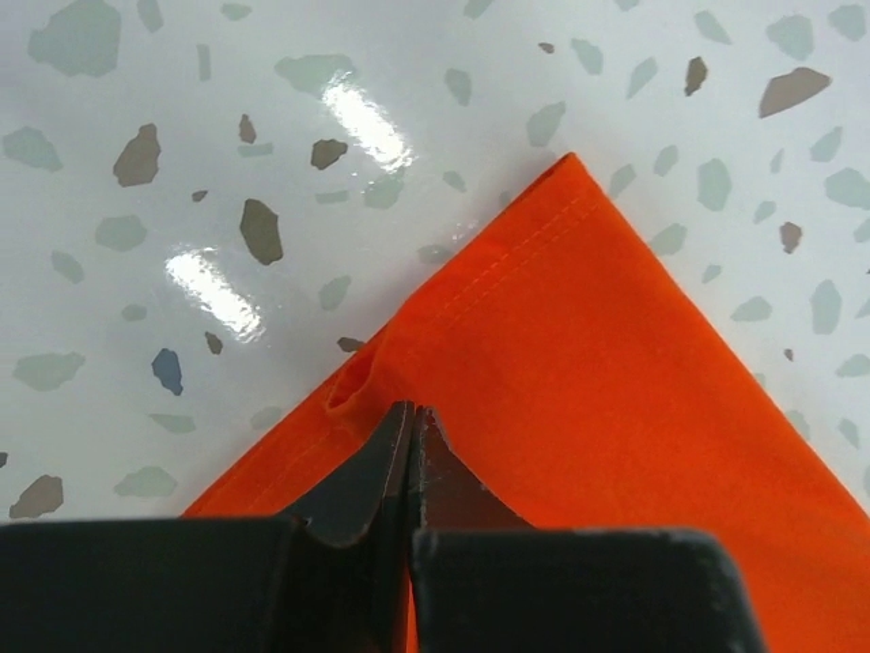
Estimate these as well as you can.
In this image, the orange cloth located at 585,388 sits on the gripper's right.
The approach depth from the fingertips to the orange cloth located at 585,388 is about 2.8 centimeters.
